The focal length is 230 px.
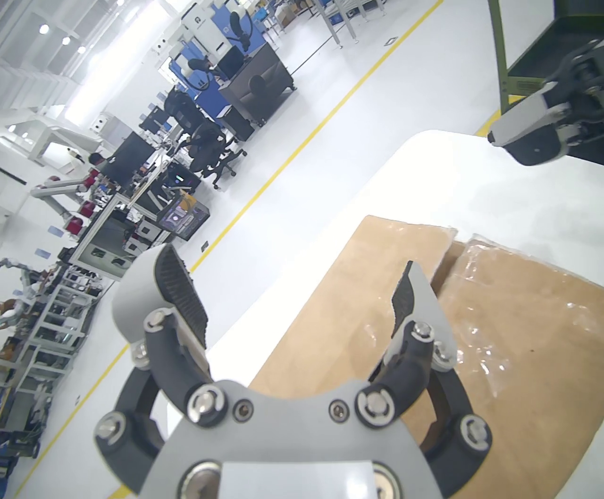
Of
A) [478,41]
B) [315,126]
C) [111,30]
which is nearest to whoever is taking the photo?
[478,41]

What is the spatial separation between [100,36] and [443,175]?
26.284ft

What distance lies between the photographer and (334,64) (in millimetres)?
2966

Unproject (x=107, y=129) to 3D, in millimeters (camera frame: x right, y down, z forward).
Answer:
(-4351, -2880, 4977)

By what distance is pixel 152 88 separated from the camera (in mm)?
4976

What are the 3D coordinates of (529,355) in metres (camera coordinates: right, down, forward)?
(0.169, 0.074, 0.147)

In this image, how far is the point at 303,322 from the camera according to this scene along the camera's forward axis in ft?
0.892

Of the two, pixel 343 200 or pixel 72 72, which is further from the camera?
pixel 72 72

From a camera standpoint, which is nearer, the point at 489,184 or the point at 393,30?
the point at 489,184

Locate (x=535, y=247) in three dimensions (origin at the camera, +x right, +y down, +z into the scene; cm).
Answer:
(33.5, -0.6, 28.8)

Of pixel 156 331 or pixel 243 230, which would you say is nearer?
pixel 156 331

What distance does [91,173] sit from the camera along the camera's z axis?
2.854 meters

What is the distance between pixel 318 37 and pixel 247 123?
2388mm

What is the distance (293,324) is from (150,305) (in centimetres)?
21.9

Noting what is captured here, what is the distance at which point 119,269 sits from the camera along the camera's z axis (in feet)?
10.295

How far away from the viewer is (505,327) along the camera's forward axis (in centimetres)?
16.3

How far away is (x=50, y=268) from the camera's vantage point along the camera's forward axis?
424.9cm

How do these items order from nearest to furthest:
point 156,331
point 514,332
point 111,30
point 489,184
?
point 156,331
point 514,332
point 489,184
point 111,30

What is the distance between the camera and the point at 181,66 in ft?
8.934

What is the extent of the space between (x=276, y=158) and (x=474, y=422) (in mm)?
2799

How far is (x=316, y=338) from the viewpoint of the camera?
0.251 m

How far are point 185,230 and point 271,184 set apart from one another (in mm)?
1357

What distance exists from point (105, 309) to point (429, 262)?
5.088 meters
